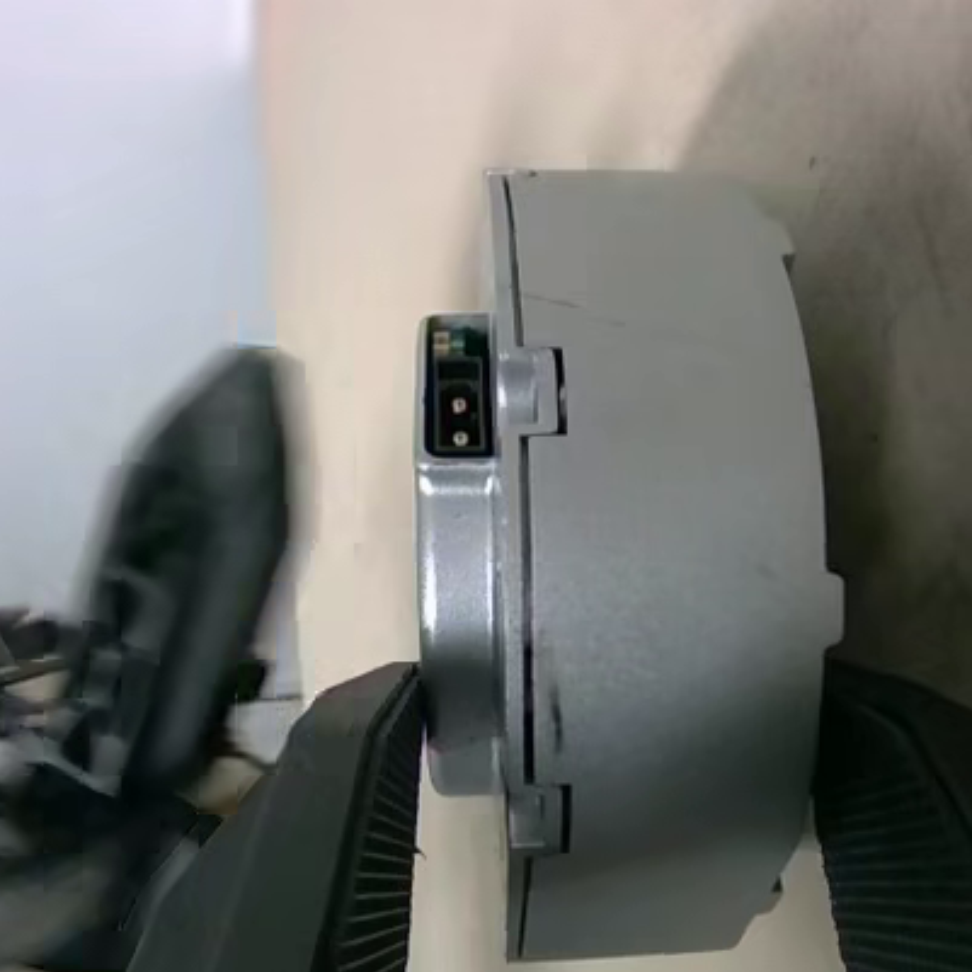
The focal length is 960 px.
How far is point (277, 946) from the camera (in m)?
0.061
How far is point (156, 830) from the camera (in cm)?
16.3
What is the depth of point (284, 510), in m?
0.126
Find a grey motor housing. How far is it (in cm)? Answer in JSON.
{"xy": [631, 599], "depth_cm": 8.0}
